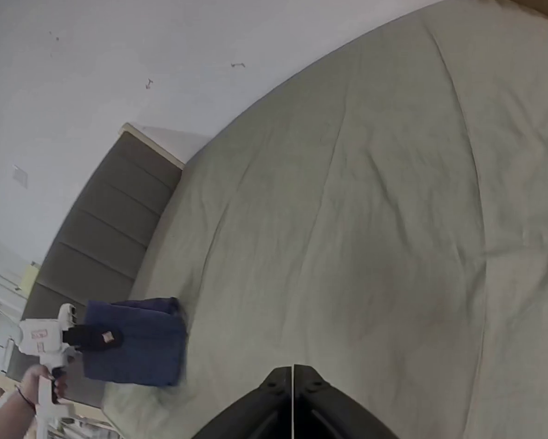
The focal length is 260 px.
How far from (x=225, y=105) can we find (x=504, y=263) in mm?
1113

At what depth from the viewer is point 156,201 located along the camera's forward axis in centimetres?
111.2

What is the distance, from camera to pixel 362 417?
0.192 ft

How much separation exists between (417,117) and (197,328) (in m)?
0.512

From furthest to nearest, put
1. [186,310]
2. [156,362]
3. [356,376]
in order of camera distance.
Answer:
[186,310]
[156,362]
[356,376]

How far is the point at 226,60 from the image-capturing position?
0.905 meters

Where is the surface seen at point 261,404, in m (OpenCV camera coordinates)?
(-0.005, 0.059, 0.070)

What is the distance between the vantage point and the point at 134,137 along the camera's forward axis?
3.757 feet

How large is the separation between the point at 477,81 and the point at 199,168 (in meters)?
0.948

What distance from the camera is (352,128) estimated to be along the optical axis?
448 millimetres

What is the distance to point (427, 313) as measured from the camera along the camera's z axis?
20.3 cm

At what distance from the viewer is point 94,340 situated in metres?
0.402

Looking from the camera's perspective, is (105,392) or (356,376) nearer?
(356,376)

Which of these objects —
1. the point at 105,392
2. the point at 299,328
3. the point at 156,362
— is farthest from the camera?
the point at 105,392

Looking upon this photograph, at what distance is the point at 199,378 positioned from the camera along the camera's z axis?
0.358 m

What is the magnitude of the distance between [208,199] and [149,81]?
0.695 metres

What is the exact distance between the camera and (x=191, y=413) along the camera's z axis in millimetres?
326

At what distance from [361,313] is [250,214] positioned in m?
0.320

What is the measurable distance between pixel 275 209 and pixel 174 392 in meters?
0.378

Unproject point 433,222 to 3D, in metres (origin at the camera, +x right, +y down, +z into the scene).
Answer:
(0.171, -0.002, 0.250)

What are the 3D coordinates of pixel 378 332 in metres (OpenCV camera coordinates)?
(0.101, 0.108, 0.225)

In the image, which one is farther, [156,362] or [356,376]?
[156,362]
